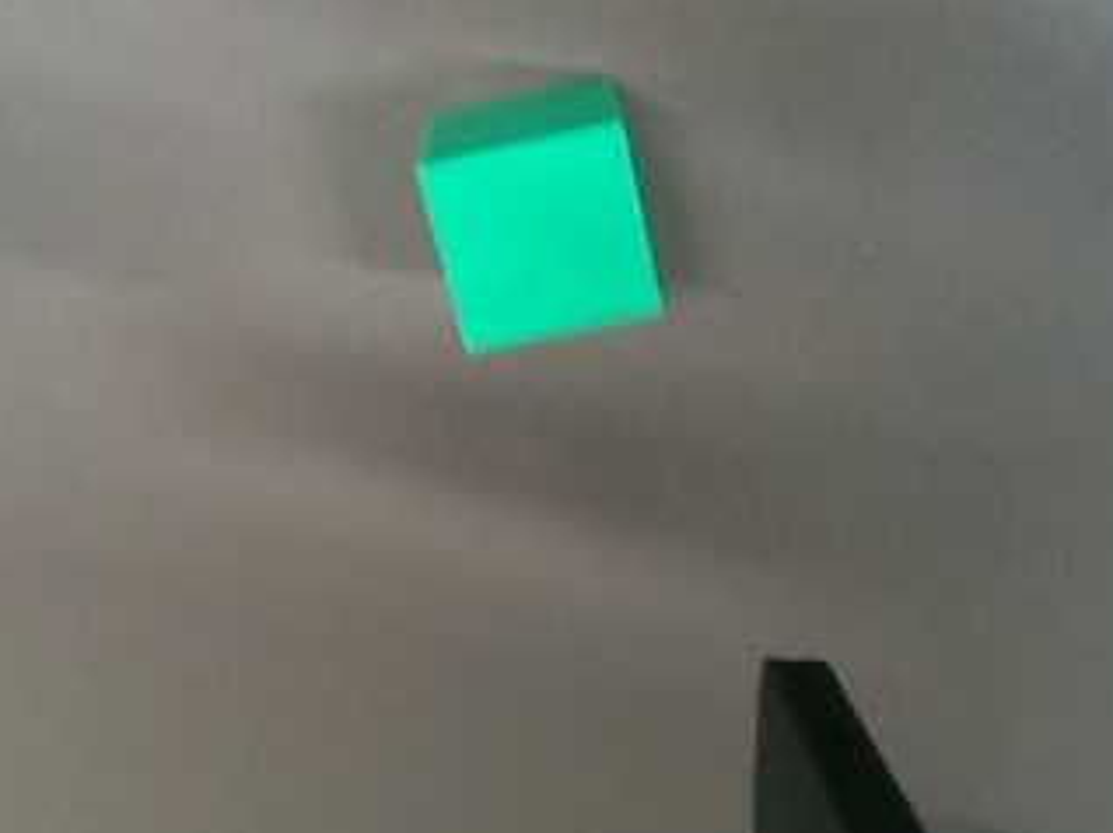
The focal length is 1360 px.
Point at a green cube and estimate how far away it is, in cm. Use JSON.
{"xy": [523, 176], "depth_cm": 21.5}
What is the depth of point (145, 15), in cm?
24.3
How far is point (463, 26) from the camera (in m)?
0.239
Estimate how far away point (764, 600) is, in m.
0.272
